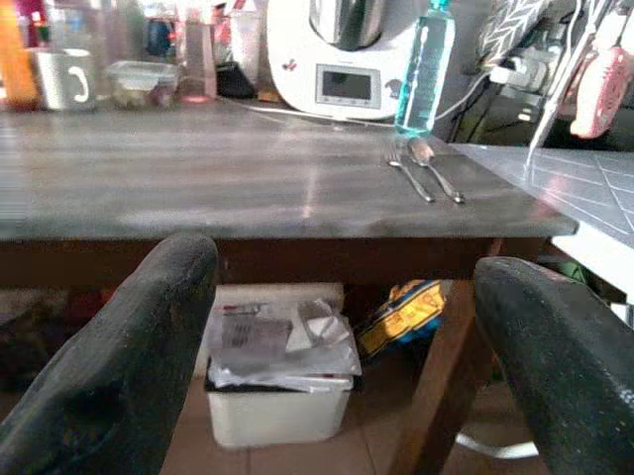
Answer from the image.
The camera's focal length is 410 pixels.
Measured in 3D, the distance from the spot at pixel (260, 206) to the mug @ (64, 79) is 0.43 meters.
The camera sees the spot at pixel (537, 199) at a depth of 0.50 meters.
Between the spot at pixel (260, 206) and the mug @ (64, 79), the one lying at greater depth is the mug @ (64, 79).
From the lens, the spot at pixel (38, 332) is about 0.94 meters away.
